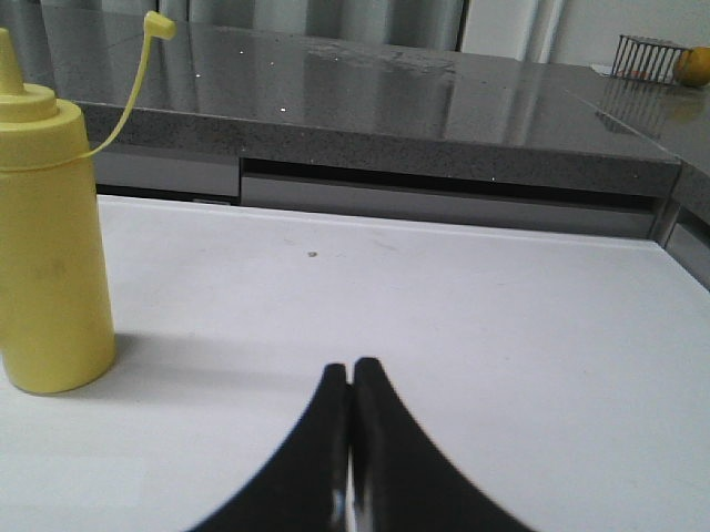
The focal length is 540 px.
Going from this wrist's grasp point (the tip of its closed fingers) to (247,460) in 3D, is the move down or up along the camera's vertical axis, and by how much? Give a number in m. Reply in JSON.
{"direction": "down", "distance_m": 0.082}

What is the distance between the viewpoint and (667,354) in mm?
427

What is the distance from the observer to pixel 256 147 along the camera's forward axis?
0.541 metres

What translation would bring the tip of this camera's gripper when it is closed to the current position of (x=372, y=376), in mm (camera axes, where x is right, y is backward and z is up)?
(1, 12, 8)

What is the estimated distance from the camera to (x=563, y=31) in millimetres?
1081

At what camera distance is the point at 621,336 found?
0.441 meters

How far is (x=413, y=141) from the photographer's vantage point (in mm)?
537

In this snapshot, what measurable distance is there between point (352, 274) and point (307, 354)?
0.116m

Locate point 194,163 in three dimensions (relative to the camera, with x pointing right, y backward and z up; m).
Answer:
(-0.163, -0.569, 0.093)

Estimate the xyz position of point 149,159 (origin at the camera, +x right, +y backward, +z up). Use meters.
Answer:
(-0.208, -0.565, 0.097)

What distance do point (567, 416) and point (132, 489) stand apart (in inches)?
10.34

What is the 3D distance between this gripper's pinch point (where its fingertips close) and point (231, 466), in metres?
0.211

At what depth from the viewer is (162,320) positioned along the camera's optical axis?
39.9cm

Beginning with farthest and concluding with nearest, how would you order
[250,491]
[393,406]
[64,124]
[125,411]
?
1. [125,411]
2. [64,124]
3. [393,406]
4. [250,491]

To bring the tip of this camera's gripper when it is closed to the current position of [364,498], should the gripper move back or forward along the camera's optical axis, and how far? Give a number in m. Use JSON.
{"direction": "back", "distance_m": 0.031}

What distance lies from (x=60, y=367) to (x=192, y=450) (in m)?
0.091

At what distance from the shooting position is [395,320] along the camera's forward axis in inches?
16.84

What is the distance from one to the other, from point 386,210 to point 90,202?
1.162 feet

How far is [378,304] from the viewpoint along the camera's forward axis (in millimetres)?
445

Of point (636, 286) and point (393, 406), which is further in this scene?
point (636, 286)

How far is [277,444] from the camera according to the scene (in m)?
0.314

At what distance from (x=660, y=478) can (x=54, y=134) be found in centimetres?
37.4

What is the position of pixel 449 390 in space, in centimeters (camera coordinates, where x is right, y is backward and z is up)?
(6.6, -36.5, -9.2)

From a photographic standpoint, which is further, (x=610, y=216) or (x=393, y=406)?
(x=610, y=216)

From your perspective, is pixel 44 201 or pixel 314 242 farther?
pixel 314 242

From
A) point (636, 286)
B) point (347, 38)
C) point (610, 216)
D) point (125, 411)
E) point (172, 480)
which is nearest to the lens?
point (172, 480)

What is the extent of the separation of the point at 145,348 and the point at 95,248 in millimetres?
98
